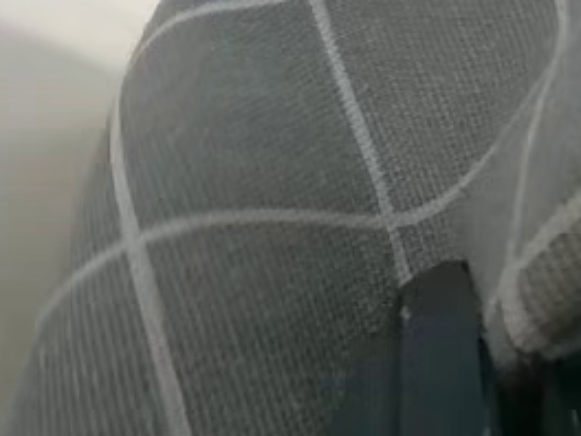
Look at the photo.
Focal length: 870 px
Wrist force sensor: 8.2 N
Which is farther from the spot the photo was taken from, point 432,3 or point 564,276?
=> point 432,3
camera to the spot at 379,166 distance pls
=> approximately 11.4 cm
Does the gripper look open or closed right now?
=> It looks mostly closed, though the view is too tight and blurry to be certain.
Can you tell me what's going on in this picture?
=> A grey fabric with thin white crossing lines fills most of this blurry close-up. Dark parts that look like the gripper's fingers are at the lower right, up against the fabric, and a plain pale surface shows at the left.
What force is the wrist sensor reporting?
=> 8.2 N
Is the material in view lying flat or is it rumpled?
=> Rumpled, with curves and folds
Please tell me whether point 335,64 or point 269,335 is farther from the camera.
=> point 335,64
